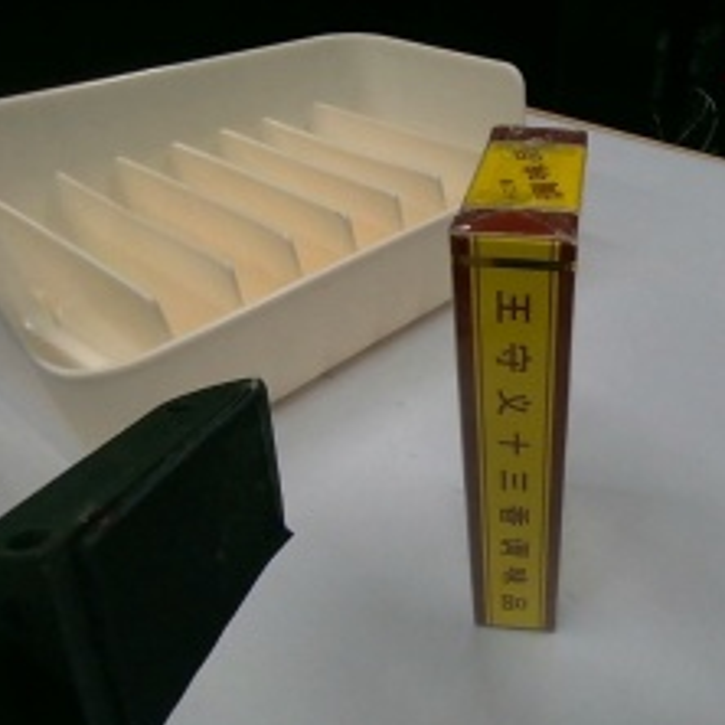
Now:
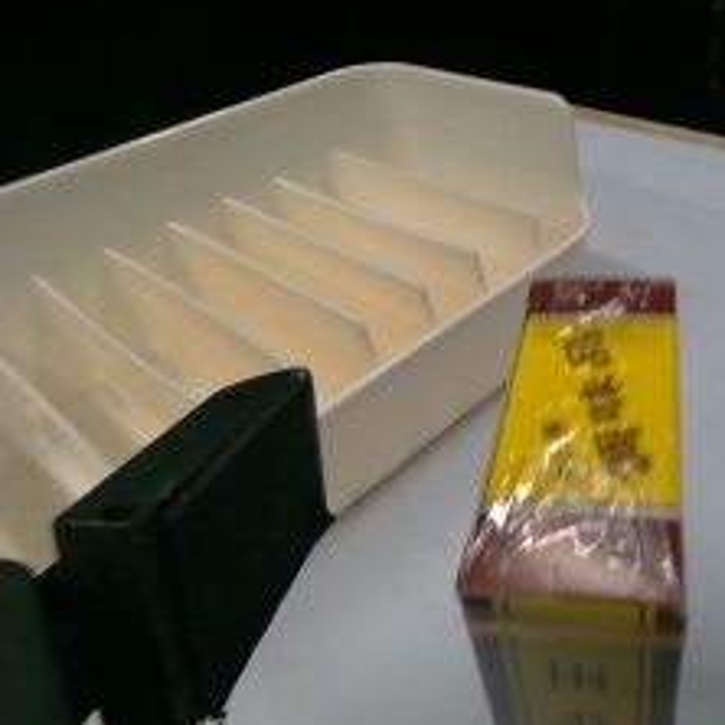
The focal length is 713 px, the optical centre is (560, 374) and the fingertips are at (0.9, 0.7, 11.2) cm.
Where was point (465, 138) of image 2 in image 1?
[432, 99]
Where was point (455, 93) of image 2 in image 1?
[425, 60]
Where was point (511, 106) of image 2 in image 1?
[473, 73]
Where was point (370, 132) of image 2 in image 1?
[348, 90]
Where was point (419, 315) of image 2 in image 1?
[391, 220]
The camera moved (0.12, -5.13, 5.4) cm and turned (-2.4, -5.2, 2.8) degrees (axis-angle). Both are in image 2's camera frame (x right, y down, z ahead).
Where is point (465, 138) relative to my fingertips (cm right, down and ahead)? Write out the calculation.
Match in image 1: (432, 99)
Lens distortion: small
With the camera's turn undone = (432, 99) rotated by (2.4, 5.2, -2.8) degrees = (482, 73)
Disparity in y = 73 - 138 = -65 px
Pixels from centre = 73 - 374 = -301 px
Depth = (focal length · move down - pixels from centre · move ahead) / disparity = (713 · (-5.13) - (-301) · 5.4) / (-65) = (-3657.69 - (-1625.4)) / (-65) = -2032.29 / (-65) = 31.3 cm
Right of the camera = (x - centre x) · depth / focal length = (465 - 560) · 31.3 / 713 = -4.2 cm
Down from the camera = (y - centre y) · depth / focal length = (138 - 374) · 31.3 / 713 = -10.4 cm
Offset = (right, down, depth) - fingertips = (-4.2, -10.4, 31.3) - (0.9, 0.7, 11.2) = (-5.1, -11.1, 20.1) cm
If I closed now, would that point be between the fingertips? no
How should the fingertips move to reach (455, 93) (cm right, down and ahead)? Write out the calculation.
Match in image 1: (425, 60)
Lens distortion: small
With the camera's turn undone = (425, 60) rotated by (2.4, 5.2, -2.8) degrees = (473, 34)
Disparity in y = 34 - 93 = -59 px
Pixels from centre = 34 - 374 = -340 px
Depth = (focal length · move down - pixels from centre · move ahead) / disparity = (713 · (-5.13) - (-340) · 5.4) / (-59) = (-3657.69 - (-1836)) / (-59) = -1821.69 / (-59) = 30.9 cm
Right of the camera ≈ -4.6 cm
Down from the camera ≈ -12.3 cm
Offset = (right, down, depth) - fingertips = (-4.6, -12.3, 30.9) - (0.9, 0.7, 11.2) = (-5.5, -13.0, 19.7) cm
If I closed now, would that point be between the fingertips? no
